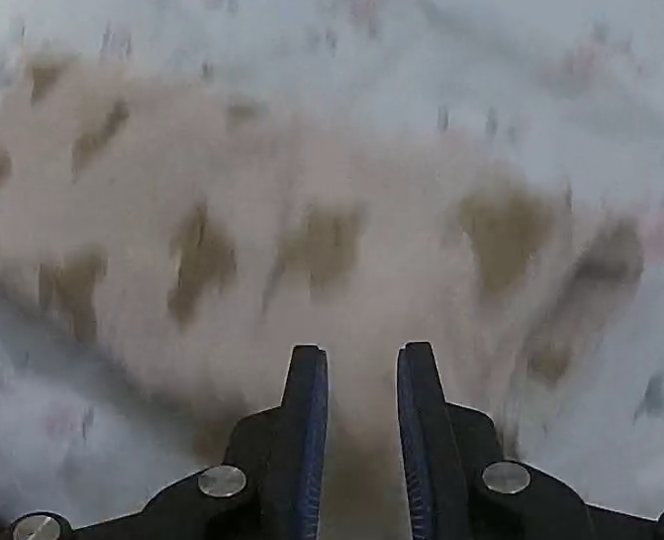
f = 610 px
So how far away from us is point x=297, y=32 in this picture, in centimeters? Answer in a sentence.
Looking through the camera, point x=297, y=32 is about 29.6 cm away.
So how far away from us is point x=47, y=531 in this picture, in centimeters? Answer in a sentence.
Looking through the camera, point x=47, y=531 is about 7.4 cm away.
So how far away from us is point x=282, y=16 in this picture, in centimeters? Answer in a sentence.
Looking through the camera, point x=282, y=16 is about 30.2 cm away.
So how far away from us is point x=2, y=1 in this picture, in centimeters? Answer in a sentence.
Looking through the camera, point x=2, y=1 is about 40.2 cm away.
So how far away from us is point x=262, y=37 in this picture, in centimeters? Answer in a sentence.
Looking through the camera, point x=262, y=37 is about 30.4 cm away.
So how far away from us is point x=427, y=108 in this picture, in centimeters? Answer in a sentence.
Looking through the camera, point x=427, y=108 is about 25.9 cm away.
